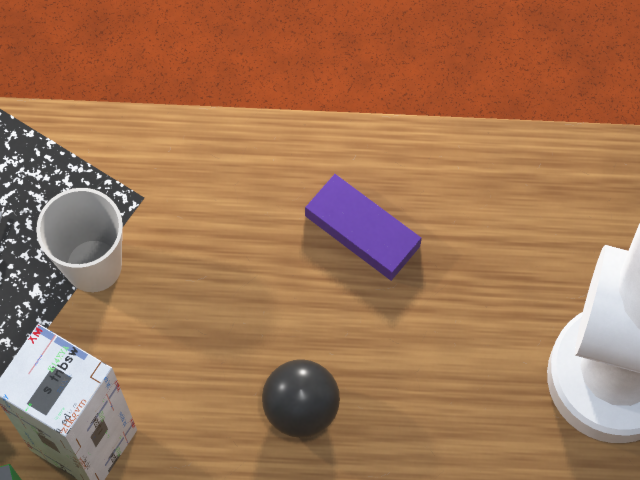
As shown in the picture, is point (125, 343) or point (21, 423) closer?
point (21, 423)

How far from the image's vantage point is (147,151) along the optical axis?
153.2 centimetres

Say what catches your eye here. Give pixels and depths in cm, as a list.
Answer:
- block (363,227): 148.1 cm
- ball (300,398): 137.9 cm

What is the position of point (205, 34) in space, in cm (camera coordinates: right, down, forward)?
(-18.0, -32.4, 260.3)

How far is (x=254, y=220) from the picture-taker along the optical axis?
1.508 metres

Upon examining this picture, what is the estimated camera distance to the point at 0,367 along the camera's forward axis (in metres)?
1.457

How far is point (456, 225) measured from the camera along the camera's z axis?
1.506 m

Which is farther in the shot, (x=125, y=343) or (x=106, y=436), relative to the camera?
(x=125, y=343)

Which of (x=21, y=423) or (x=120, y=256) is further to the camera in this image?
(x=120, y=256)

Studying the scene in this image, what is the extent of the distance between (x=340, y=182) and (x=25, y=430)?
0.367 meters

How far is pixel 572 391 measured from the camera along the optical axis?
1.414m

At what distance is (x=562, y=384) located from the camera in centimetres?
141.6

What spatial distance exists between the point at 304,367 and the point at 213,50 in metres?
1.274

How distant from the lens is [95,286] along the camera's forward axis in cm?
146.2

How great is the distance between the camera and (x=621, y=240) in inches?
59.10

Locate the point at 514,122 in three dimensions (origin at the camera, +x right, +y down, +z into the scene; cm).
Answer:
(18.2, -11.0, 154.3)

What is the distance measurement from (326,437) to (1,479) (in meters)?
0.302

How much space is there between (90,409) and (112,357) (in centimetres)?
19.7
